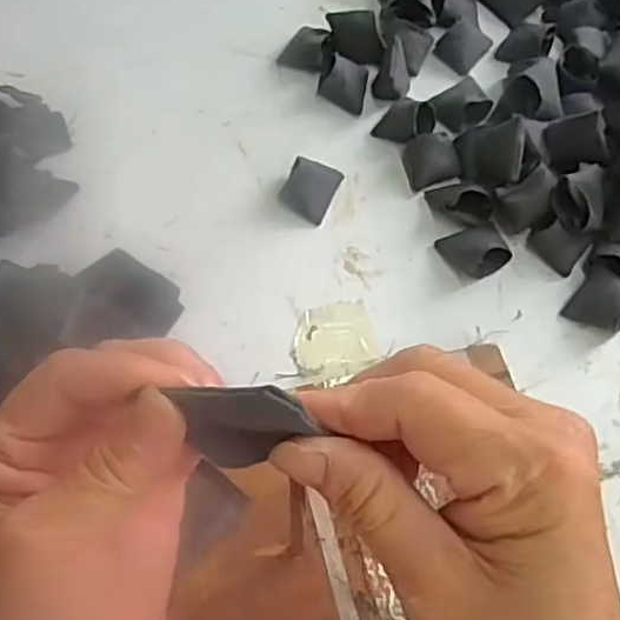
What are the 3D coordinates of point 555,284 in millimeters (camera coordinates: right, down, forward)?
(167, -18, 494)

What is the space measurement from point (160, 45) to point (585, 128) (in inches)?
13.08

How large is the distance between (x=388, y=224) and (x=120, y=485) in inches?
13.95

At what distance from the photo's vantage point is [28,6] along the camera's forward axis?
1.903ft

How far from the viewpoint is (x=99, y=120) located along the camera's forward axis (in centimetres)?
53.1

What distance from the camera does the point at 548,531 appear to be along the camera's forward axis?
0.167 meters

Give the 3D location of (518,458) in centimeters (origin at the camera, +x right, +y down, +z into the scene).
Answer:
(4.8, 3.4, 16.9)

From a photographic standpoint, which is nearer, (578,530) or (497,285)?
(578,530)

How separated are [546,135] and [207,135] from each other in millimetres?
244

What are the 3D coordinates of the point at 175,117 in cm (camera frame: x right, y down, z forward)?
(-10.2, -14.7, 53.9)

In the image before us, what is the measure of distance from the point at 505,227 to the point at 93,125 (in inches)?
12.19

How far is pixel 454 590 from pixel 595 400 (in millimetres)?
319

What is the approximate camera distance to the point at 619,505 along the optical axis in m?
0.432

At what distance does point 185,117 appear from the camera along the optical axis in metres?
0.539

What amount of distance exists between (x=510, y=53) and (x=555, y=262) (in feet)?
0.628

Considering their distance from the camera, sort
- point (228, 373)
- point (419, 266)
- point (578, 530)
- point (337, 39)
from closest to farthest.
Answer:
point (578, 530) → point (228, 373) → point (419, 266) → point (337, 39)

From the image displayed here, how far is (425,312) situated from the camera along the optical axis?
477 mm

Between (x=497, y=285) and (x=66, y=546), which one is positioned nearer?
(x=66, y=546)

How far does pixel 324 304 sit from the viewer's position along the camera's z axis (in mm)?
476

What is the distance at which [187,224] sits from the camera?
1.633 ft

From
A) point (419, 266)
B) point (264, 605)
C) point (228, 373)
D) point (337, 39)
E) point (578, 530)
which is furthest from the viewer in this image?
point (337, 39)

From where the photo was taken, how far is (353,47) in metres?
0.554

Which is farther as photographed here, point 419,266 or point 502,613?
point 419,266
